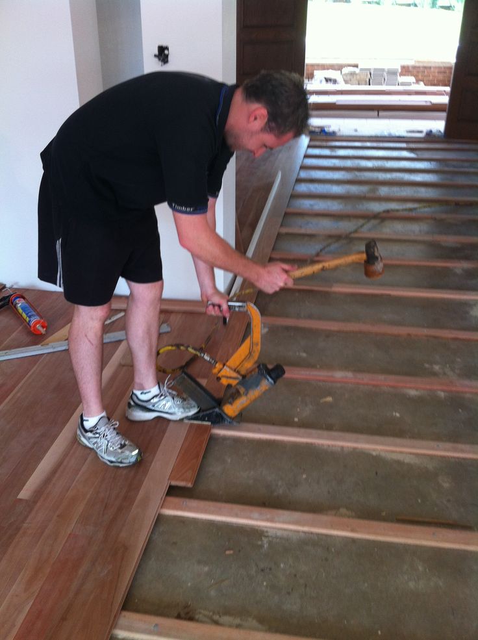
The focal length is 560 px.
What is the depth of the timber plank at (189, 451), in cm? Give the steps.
Edges: (201, 423), (179, 487)
Real span ≈ 22.5 cm
Apparent span = sqrt((201 - 179)^2 + (487 - 423)^2) = 68 px
Distance = focal length * real span / apparent span = 560 * 22.5 / 68 = 185.3 cm
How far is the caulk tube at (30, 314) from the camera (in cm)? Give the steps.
Edges: (12, 294), (44, 334)
Real span ≈ 25.5 cm
Apparent span = sqrt((44 - 12)^2 + (334 - 294)^2) = 51 px
Distance = focal length * real span / apparent span = 560 * 25.5 / 51 = 280.0 cm
